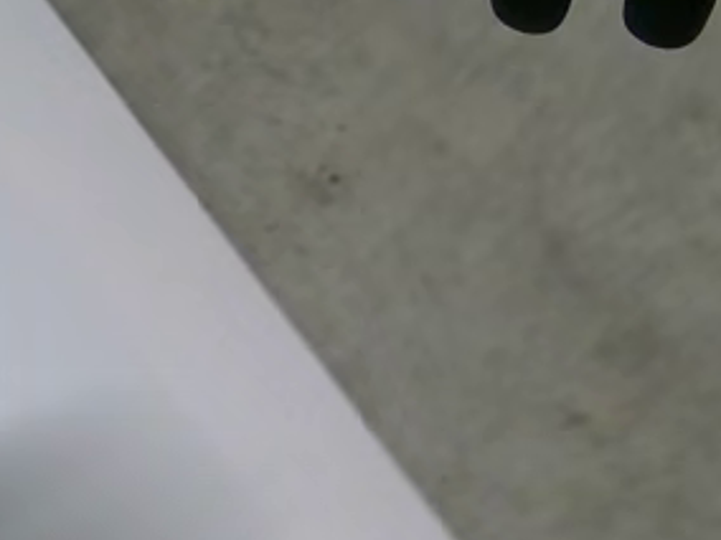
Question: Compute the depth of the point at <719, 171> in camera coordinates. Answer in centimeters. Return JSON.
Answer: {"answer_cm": 54.3}

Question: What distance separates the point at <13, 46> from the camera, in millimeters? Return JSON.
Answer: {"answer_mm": 556}

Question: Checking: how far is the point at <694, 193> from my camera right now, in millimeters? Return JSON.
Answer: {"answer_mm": 548}

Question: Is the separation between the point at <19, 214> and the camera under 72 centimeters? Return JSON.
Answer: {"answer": true}

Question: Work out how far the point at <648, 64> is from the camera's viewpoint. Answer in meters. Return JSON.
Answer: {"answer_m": 0.547}

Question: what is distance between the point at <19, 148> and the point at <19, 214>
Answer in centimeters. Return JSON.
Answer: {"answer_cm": 5.2}

